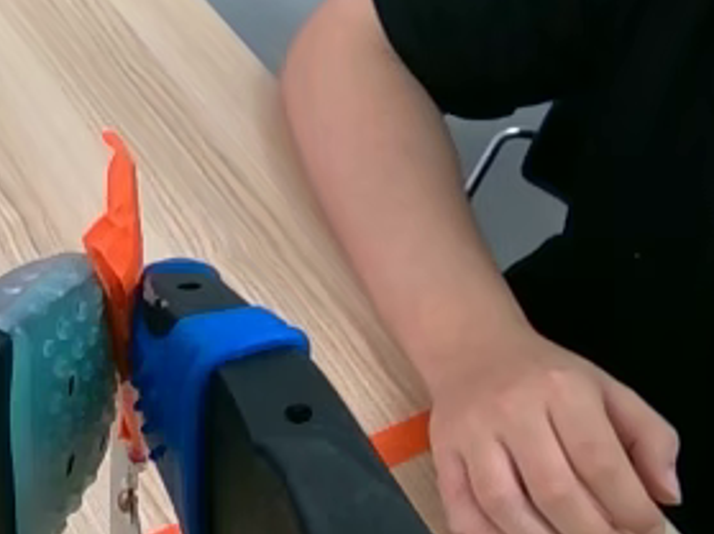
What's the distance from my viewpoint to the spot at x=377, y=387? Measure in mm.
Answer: 534 mm or so.
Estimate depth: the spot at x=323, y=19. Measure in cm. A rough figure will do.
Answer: About 64 cm.
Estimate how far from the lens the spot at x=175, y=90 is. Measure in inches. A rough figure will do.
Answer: The camera is 25 in from the spot at x=175, y=90.
